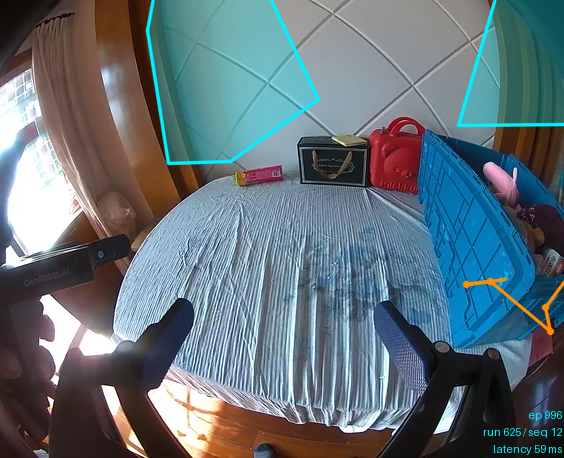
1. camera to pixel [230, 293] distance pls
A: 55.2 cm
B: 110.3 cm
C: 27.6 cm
A
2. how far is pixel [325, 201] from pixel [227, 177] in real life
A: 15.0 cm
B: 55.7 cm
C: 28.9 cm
B
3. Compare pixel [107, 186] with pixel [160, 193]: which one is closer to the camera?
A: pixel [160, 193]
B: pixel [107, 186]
A
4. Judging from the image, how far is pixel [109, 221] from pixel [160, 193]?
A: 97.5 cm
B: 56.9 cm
B
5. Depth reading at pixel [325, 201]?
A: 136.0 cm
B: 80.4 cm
B
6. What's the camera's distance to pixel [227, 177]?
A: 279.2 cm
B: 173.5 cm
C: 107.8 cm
C
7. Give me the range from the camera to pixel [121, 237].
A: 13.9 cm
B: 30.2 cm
A
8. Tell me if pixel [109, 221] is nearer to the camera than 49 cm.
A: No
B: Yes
A
